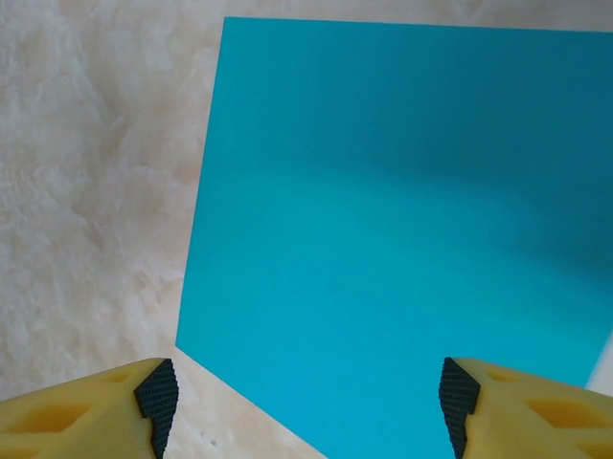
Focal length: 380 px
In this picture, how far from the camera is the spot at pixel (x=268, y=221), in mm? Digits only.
185
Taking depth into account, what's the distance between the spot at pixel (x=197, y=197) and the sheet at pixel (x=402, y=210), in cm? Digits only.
11.8
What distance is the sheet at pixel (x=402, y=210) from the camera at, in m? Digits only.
0.147
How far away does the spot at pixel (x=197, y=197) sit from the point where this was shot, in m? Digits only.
0.211
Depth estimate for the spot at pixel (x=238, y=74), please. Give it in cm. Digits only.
18.7
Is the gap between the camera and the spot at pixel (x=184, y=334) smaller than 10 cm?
No.
